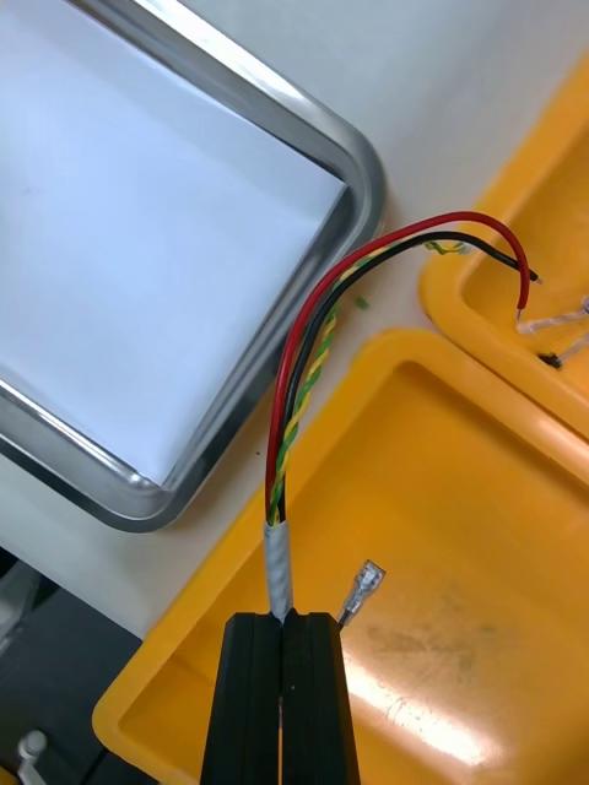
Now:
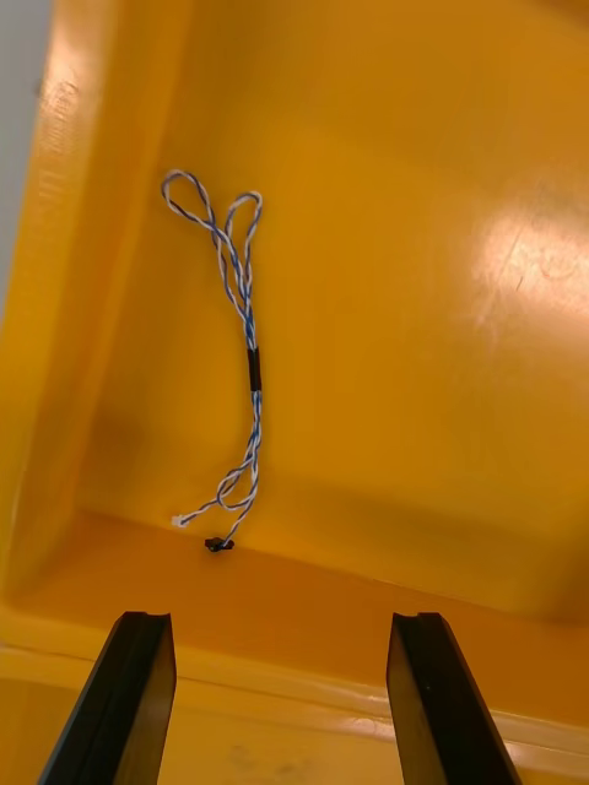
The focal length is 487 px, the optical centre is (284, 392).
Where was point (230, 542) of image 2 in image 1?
[557, 360]
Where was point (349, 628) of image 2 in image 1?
out of view
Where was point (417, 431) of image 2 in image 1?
out of view
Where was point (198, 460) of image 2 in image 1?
[561, 275]
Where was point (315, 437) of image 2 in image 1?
out of view
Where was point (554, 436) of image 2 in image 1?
out of view
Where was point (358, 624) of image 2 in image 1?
out of view
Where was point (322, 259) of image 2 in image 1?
out of view
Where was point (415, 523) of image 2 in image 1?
out of view
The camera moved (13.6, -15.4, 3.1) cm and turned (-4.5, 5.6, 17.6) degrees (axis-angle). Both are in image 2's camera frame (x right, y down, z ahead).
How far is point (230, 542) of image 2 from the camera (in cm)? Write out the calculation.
In image 1: (557, 360)
Lens distortion: small
With the camera's turn undone = (557, 360) rotated by (4.5, -5.6, -17.6) degrees = (475, 253)
Disparity in y = 253 − 542 = -289 px
Pixels from centre = 253 − 392 = -139 px
Depth = (focal length × move down − pixels from centre × move ahead) / disparity = (487 × (-15.4) − (-139) × 3.1) / (-289) = (-7499.8 − (-430.9)) / (-289) = -7068.9 / (-289) = 24.5 cm
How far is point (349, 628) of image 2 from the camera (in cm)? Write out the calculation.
In image 1: out of view, so can't triangulate
Depth by eye ≈ 22.6 cm
